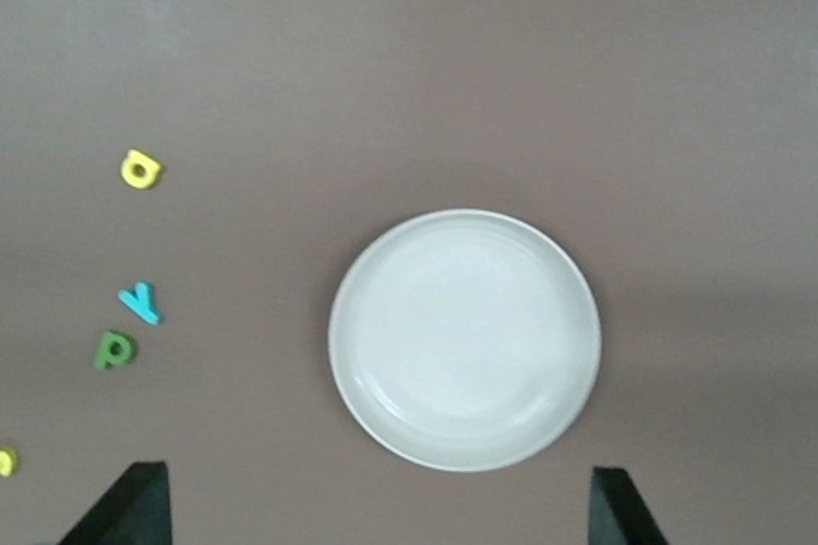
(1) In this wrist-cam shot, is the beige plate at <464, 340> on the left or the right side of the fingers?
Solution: Right
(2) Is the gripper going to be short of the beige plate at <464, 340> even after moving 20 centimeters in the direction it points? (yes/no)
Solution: Yes
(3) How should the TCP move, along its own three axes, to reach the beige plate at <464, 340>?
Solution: 3.8 centimeters to the right, 7.3 centimeters down, 37.3 centimeters forward
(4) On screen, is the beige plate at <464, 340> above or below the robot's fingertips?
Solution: Above
